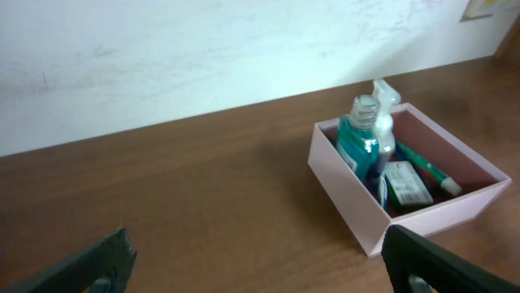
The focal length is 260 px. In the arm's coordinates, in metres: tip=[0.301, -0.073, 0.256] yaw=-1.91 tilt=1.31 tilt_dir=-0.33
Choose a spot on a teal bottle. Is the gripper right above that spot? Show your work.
Teal bottle: at (356, 146)
Where the gripper would land: below the image
Gap right in the image ≈ 0.126 m
Gap up in the image ≈ 0.219 m
Image right, in the arm's axes = (cos(yaw), sin(yaw)) = (cos(-1.91), sin(-1.91)) = (-0.333, -0.943)
Image up, in the arm's axes = (-sin(yaw), cos(yaw)) = (0.943, -0.333)
Move = gap right × image right + gap up × image up = 0.126 × (-0.333, -0.943) + 0.219 × (0.943, -0.333) = (0.165, -0.192) m
Goal = tip + move = (0.301, -0.073) + (0.165, -0.192) = (0.466, -0.265) m
Length of the move = √(0.165² + (-0.192)²) = 0.253 m
Lined up (within 0.02 m)? 0.253 ≥ 0.02, so no
